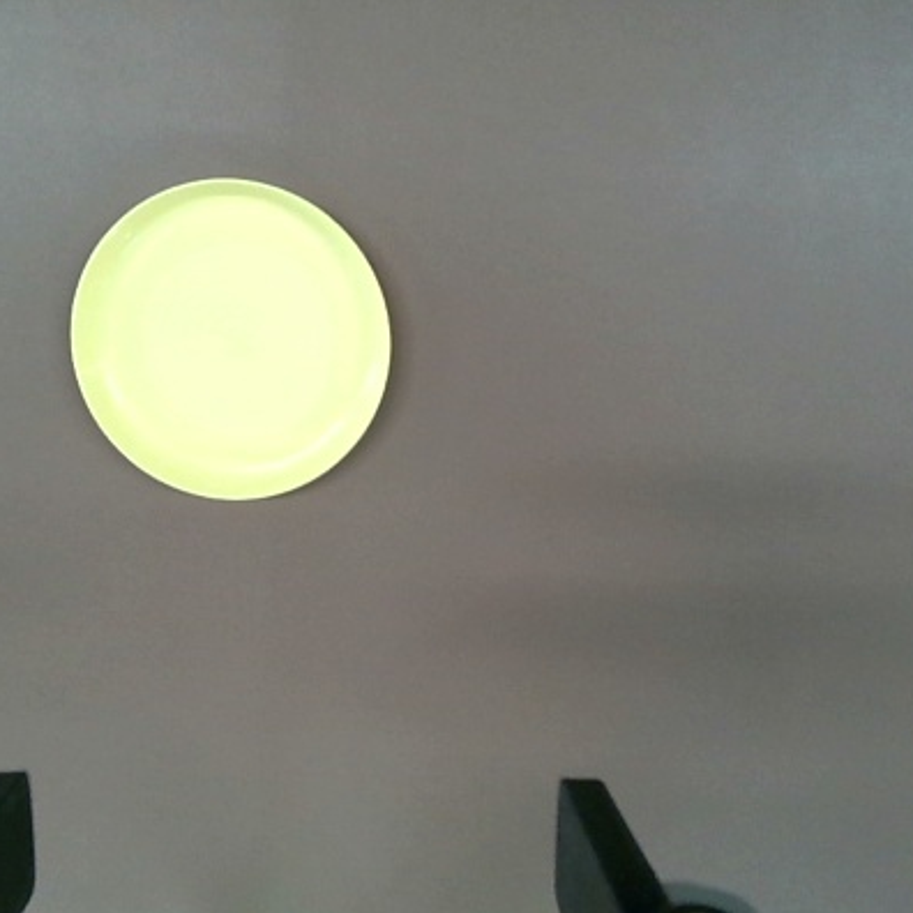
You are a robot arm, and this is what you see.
### What's the spacing between the jaw tips and the yellow plate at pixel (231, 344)? [inches]
15.7

